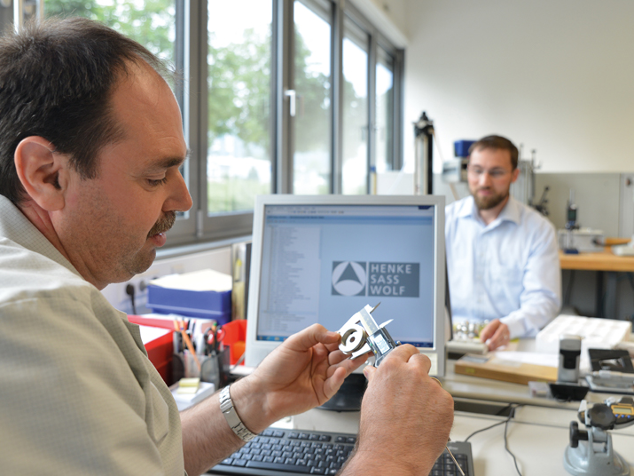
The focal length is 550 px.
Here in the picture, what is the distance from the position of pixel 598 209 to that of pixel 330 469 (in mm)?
3997

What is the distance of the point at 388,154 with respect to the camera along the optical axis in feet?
18.8

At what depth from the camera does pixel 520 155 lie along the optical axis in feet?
16.9

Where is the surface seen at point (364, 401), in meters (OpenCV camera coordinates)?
(0.07, 0.23, 0.75)

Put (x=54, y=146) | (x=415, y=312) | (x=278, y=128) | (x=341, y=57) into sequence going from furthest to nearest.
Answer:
(x=341, y=57) > (x=278, y=128) > (x=415, y=312) > (x=54, y=146)

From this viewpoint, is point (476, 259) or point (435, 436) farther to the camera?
point (476, 259)

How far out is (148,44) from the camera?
2260 mm

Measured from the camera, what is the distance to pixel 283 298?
4.03 feet

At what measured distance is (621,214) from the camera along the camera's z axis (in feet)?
13.8

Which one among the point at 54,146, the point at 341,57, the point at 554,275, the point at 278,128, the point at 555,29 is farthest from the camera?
the point at 555,29

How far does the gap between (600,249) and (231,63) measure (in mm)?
2785

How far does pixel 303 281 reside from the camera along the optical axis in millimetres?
1230

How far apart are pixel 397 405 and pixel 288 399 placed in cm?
33

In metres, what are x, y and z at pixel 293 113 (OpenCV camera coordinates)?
(-0.15, -0.76, 3.32)

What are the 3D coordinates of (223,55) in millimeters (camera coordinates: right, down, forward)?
(-469, -918, 2754)

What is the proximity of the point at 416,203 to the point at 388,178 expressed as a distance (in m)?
2.56

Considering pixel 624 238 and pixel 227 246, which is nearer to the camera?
pixel 227 246

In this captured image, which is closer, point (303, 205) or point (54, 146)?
point (54, 146)

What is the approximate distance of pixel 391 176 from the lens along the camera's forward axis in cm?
372

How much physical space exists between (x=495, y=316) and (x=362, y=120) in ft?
8.97

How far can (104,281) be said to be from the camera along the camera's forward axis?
2.45 feet

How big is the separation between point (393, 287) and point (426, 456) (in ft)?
1.74

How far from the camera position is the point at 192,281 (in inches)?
67.8
